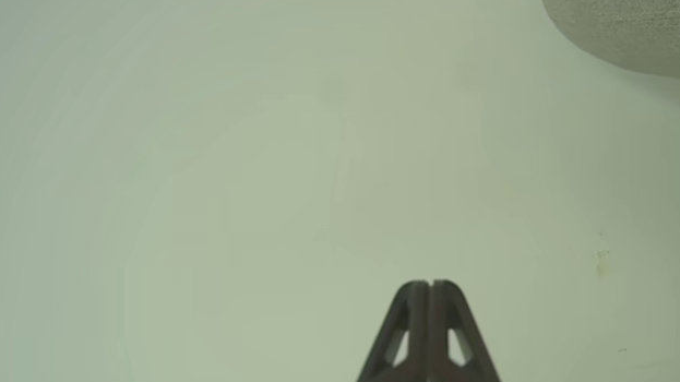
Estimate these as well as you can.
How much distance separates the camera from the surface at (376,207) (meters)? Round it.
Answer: 0.60 meters.
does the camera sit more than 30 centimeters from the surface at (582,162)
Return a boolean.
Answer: True
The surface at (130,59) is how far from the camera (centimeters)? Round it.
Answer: 57 centimeters.
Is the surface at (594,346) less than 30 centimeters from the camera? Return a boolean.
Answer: False
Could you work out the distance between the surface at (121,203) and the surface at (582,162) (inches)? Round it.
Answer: 20 inches.
